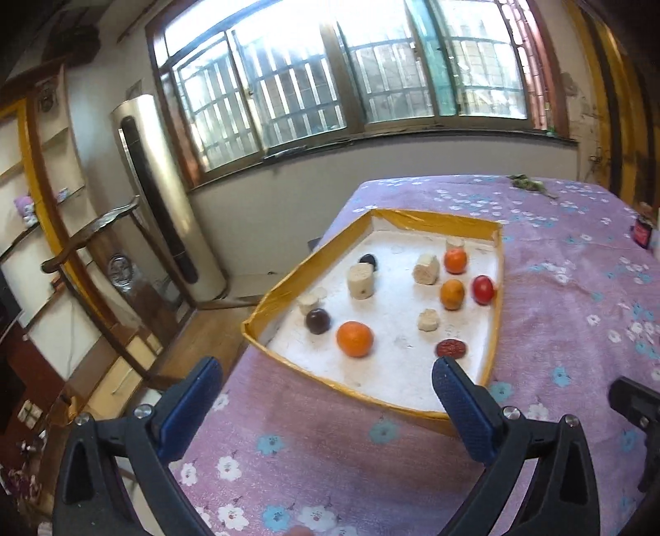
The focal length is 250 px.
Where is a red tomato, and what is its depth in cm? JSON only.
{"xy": [482, 285], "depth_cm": 24.0}
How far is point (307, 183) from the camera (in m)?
1.460
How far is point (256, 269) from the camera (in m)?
2.016
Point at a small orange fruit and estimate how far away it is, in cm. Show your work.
Pixel: (354, 335)
Endpoints: (336, 333), (372, 345)
Size in pixels = √((372 - 336)² + (345 - 333)²) = 38 px
Physical size ≈ 3.5 cm
Distance = focal length × physical size / size in pixels = 250 × 3.5 / 38 = 23.0 cm
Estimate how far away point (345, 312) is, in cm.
29.0
